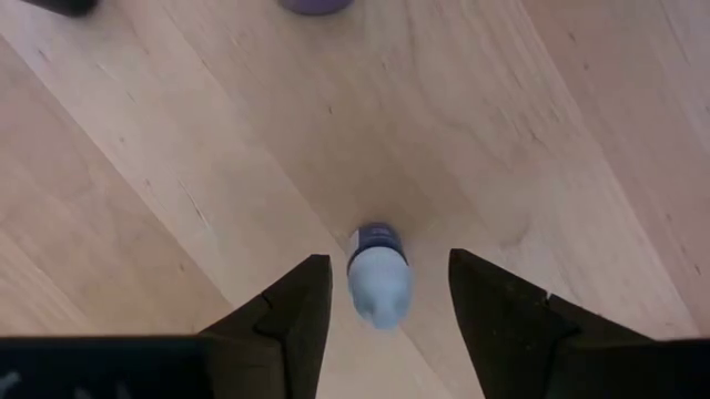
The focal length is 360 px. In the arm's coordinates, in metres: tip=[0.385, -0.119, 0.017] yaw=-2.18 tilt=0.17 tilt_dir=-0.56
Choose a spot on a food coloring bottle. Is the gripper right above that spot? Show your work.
Food coloring bottle: at (377, 272)
Going straight down, the gripper lands at: (392, 261)
Error right in the picture ≈ -0.005 m
Error up in the picture ≈ 0.003 m
Picture right, in the arm's axes = (cos(yaw), sin(yaw)) = (cos(-2.18), sin(-2.18)) = (-0.572, -0.820)
Picture up, in the arm's axes = (-sin(yaw), cos(yaw)) = (0.820, -0.572)
Move = error right × picture right + error up × picture up = -0.005 × (-0.572, -0.820) + 0.003 × (0.820, -0.572) = (0.005, 0.002) m
New position = tip + move = (0.385, -0.119) + (0.005, 0.002) = (0.390, -0.117) m
Distance to move = √(0.005² + 0.002²) = 0.005 m
Lined up (within 0.02 m)? 0.005 < 0.02, so yes
